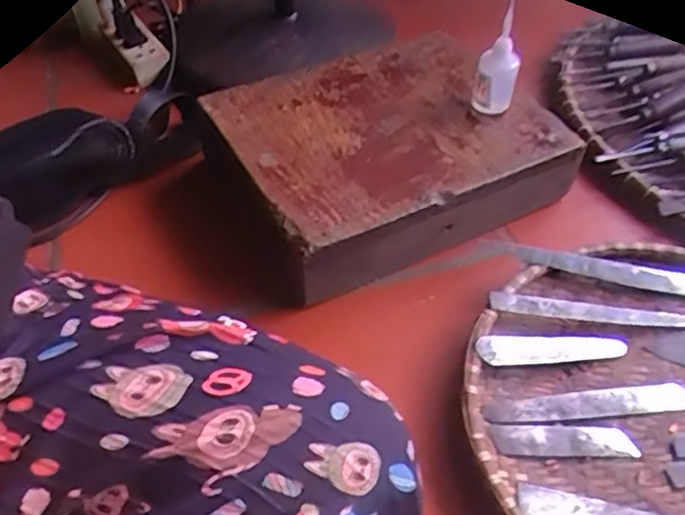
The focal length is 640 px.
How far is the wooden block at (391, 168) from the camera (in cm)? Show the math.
Edge pixels: (271, 250), (564, 123)
Real size ≈ 30.7 cm
Apparent size = √((564 − 271)² + (250 − 123)²) = 319 px
Distance = focal length × real size / apparent size = 640 × 30.7 / 319 = 61.6 cm
